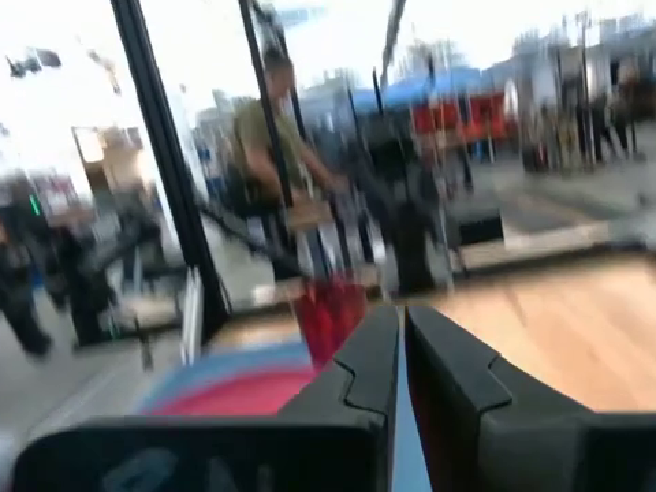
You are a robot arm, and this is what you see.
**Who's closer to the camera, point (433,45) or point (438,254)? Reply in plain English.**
The closer one is point (438,254).

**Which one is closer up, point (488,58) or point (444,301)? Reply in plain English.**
Looks like point (444,301).

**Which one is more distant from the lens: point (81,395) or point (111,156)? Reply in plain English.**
Point (111,156) is further.

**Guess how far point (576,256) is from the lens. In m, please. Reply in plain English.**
Close to 0.75 metres.

